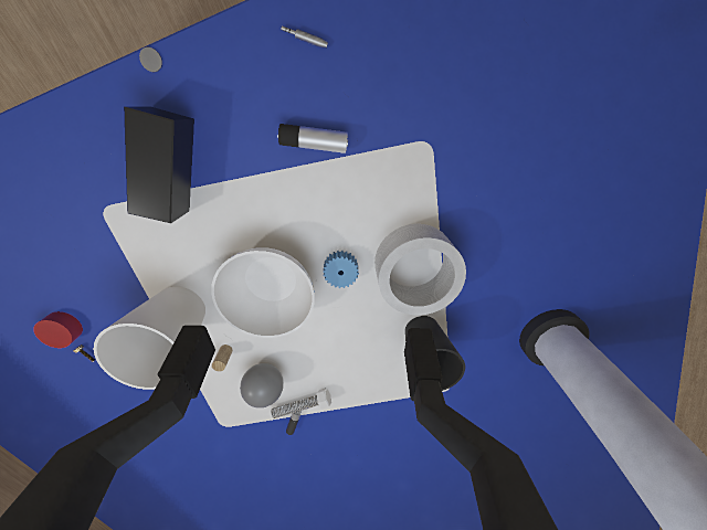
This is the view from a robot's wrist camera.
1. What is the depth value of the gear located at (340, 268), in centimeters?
39 cm
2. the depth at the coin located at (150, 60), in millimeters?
308 mm
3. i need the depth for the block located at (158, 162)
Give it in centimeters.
31 cm
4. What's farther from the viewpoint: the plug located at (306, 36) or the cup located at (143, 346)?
the cup
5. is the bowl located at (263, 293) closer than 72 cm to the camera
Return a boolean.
true
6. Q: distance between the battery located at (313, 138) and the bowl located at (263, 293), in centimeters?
21 cm
